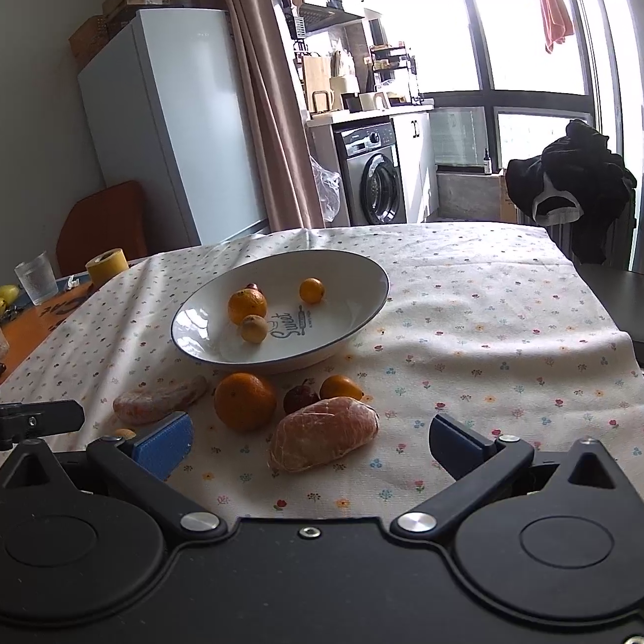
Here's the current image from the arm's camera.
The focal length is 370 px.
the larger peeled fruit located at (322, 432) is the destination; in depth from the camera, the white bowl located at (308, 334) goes closer
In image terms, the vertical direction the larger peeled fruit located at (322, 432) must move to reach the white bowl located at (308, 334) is up.
